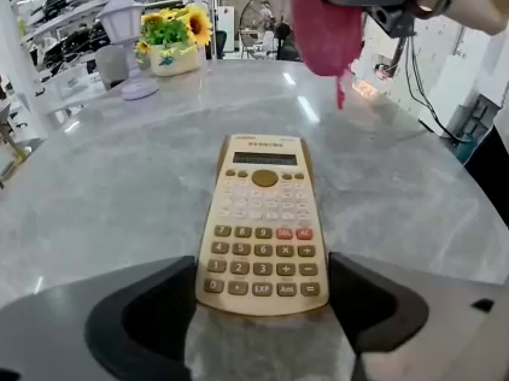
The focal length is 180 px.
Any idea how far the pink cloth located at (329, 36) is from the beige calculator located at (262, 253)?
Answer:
18.8 cm
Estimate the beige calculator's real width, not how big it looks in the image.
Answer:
I'd put it at 7.2 cm.
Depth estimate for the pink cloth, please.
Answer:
14.1 cm, roughly.
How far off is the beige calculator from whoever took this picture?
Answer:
Somewhere near 9.8 cm.
